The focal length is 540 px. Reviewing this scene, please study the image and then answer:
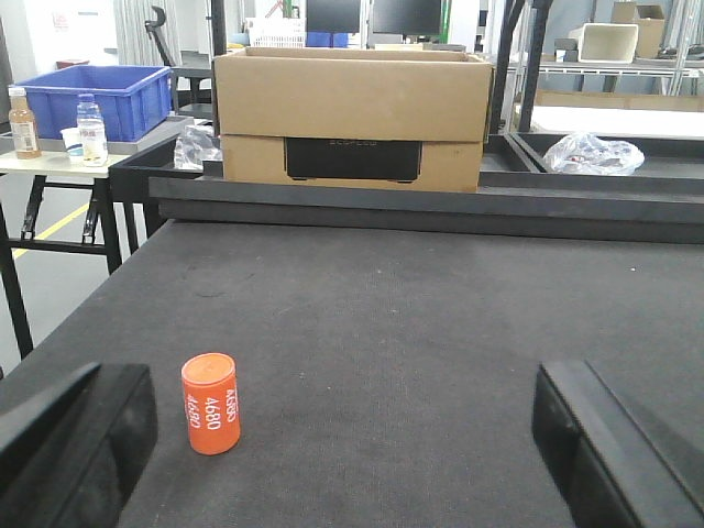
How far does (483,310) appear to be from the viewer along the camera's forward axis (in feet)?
2.432

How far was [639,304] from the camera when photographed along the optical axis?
0.771 meters

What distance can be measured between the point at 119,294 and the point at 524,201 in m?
0.669

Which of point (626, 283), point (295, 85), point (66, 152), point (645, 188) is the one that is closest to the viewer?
point (626, 283)

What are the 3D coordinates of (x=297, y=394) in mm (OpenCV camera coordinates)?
(-47, 159, 574)

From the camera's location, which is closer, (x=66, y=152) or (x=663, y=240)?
(x=663, y=240)

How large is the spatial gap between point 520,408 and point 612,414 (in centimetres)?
51.6

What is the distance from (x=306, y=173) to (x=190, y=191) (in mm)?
212

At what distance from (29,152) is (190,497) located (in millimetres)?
1411

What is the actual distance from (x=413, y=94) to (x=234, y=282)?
0.430m

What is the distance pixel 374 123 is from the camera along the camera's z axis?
94.1 cm

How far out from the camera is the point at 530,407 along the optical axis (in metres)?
0.561

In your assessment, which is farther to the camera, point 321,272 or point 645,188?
point 645,188

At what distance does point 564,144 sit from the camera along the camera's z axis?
1.739 meters

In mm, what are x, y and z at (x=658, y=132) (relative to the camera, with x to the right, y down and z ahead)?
(1197, -420, 2091)

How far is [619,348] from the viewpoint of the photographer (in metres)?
0.670

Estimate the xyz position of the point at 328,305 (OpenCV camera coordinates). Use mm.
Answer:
(-19, 85, 744)

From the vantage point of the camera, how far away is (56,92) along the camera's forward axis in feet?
5.112

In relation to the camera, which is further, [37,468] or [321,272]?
[321,272]

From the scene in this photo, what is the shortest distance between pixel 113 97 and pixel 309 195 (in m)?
0.902

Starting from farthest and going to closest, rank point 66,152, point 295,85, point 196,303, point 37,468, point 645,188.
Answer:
point 66,152 > point 645,188 > point 295,85 > point 196,303 > point 37,468

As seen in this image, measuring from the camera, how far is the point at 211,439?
488 mm

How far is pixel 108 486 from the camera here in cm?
8.5
